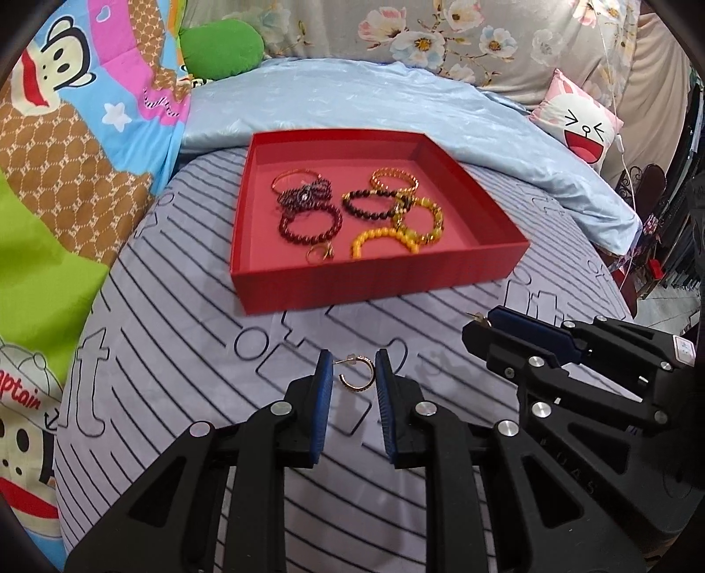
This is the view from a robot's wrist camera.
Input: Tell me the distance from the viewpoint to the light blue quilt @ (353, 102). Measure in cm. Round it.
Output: It's 44 centimeters away.
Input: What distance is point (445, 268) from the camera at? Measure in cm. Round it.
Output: I'd estimate 20 centimeters.
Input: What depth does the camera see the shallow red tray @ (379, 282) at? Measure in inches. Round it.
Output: About 8 inches.
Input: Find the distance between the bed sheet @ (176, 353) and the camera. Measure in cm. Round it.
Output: Approximately 16 centimeters.
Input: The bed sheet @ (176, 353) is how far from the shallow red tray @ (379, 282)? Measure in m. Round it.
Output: About 0.16 meters.
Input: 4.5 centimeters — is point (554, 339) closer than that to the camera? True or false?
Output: False
